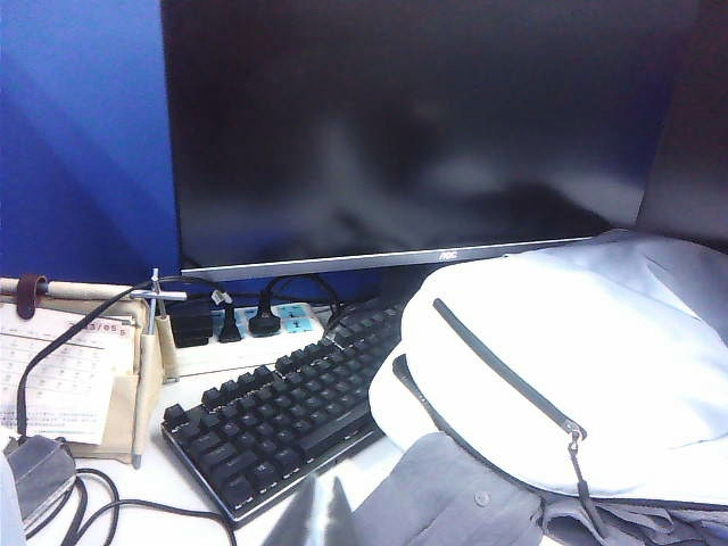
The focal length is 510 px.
Input: Compare the depth of the black keyboard near (284, 414) and the spot at pixel (480, 397); which is closer to the camera?
Output: the spot at pixel (480, 397)
Input: distance camera the spot at pixel (249, 336)
Output: 25.0 inches
Input: Figure out whether the spot at pixel (389, 50) or the spot at pixel (685, 256) is nearer the camera.
Output: the spot at pixel (389, 50)
Input: Which is at less depth: the spot at pixel (633, 217) or the spot at pixel (237, 418)?
Output: the spot at pixel (237, 418)
